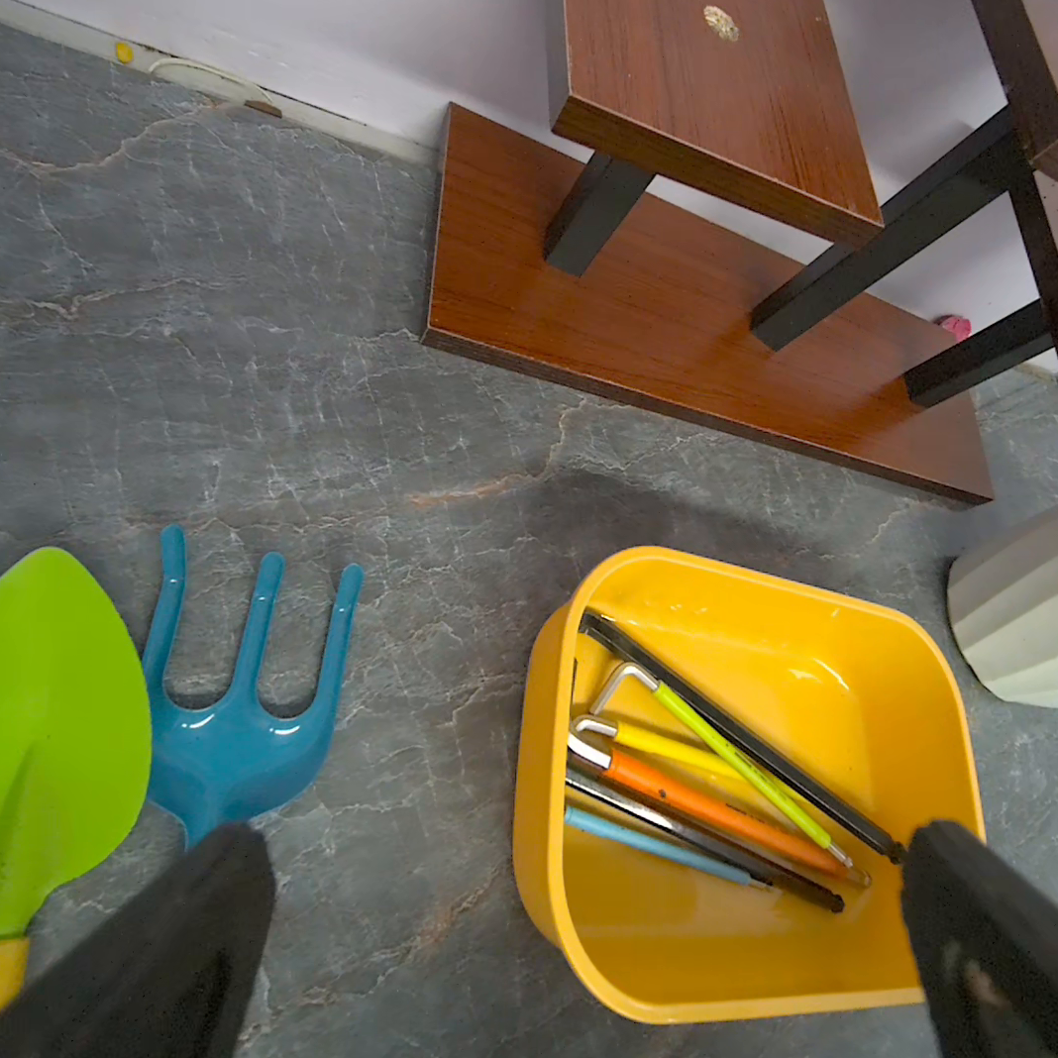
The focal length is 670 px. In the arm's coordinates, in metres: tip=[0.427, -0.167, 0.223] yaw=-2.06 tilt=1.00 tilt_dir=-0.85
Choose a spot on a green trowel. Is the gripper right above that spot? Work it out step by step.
Green trowel: pixel (16, 770)
Going straight down, the gripper lands at: (321, 832)
Error right in the picture ≈ -0.099 m
Error up in the picture ≈ 0.018 m
Picture right, in the arm's axes = (cos(yaw), sin(yaw)) = (cos(-2.06), sin(-2.06)) = (-0.470, -0.883)
Picture up, in the arm's axes = (-sin(yaw), cos(yaw)) = (0.883, -0.470)
Move = error right * picture right + error up * picture up = -0.099 * (-0.470, -0.883) + 0.018 * (0.883, -0.470) = (0.062, 0.079) m
Target = tip + move = (0.427, -0.167) + (0.062, 0.079) = (0.489, -0.088) m
Length of the move = sqrt(0.062^2 + 0.079^2) = 0.100 m
Lined up (within 0.02 m)? 0.100 >= 0.02, so no
